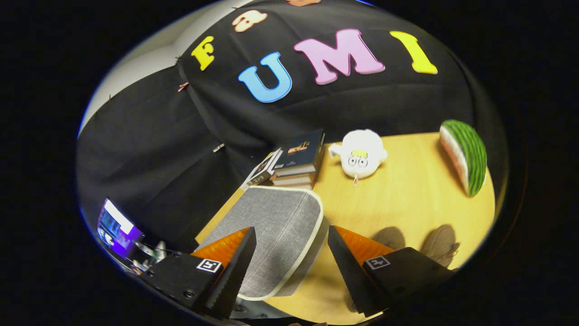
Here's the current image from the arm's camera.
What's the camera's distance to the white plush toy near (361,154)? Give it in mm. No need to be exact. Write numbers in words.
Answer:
Four hundred twenty-five millimetres
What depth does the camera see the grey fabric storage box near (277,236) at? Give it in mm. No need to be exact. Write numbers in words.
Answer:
Two hundred twenty-three millimetres
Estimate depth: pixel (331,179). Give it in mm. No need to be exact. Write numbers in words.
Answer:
Five hundred twenty-five millimetres
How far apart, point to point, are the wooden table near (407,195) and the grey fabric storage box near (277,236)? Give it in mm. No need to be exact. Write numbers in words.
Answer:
Three hundred sixty-one millimetres
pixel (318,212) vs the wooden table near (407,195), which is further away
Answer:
The wooden table near (407,195)
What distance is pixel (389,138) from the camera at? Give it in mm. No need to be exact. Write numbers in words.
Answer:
Five hundred sixty-two millimetres
